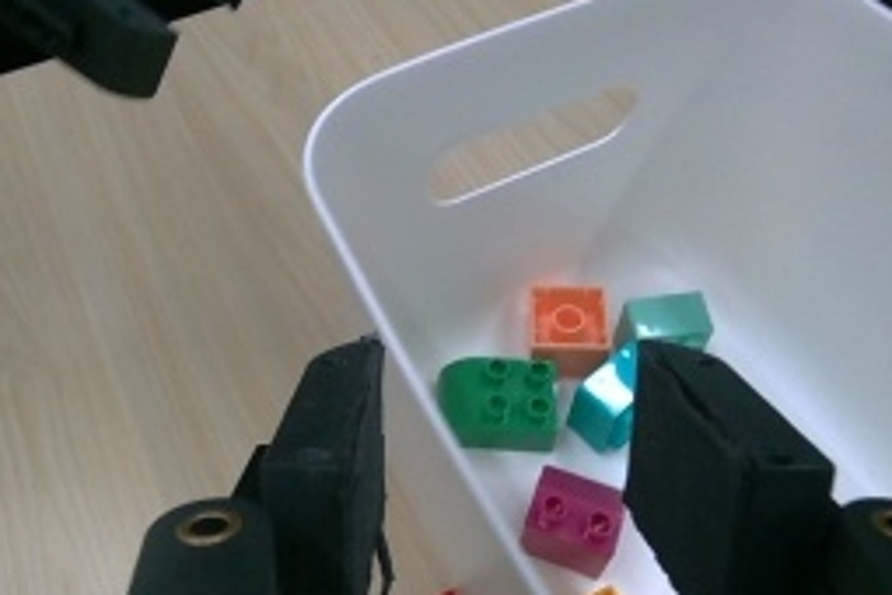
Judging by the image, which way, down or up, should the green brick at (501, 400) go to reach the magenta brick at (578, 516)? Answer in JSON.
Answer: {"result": "down"}
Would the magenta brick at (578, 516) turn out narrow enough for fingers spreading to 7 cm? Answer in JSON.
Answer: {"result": true}
